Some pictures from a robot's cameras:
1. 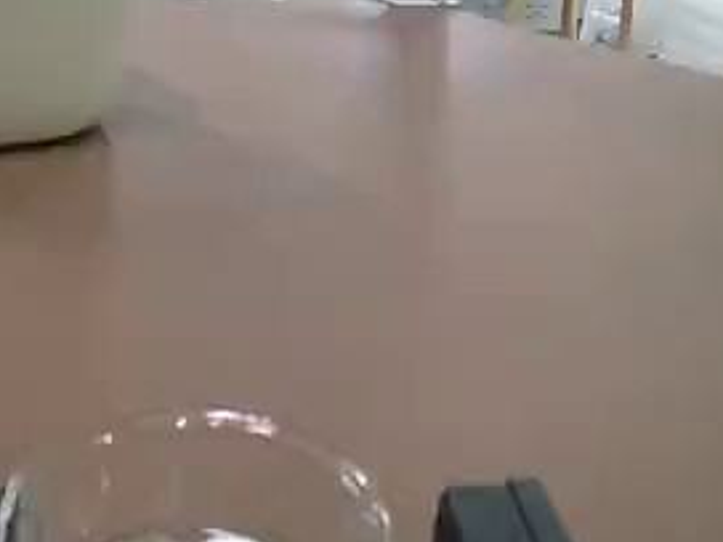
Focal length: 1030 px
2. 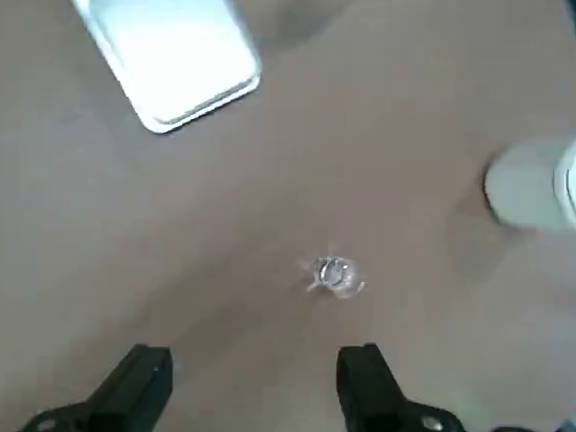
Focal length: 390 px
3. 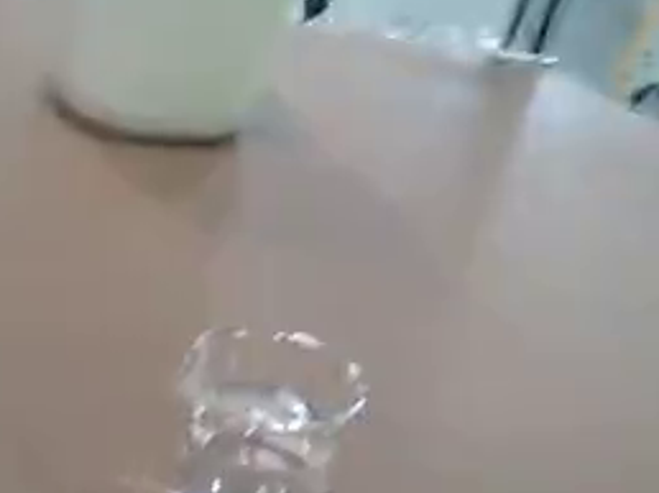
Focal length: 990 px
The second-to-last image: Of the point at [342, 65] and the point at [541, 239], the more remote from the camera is the point at [541, 239].
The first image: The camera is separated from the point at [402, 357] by 30.5 cm.
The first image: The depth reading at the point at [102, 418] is 25.5 cm.
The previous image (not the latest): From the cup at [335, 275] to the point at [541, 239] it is 43.3 cm.
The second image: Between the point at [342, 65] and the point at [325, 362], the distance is 41.7 cm.
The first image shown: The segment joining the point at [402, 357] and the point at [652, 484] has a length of 7.8 cm.
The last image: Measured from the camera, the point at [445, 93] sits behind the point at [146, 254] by 38.1 cm.
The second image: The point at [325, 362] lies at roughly 55.6 cm from the camera.
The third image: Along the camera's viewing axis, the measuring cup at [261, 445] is 27.1 cm out.
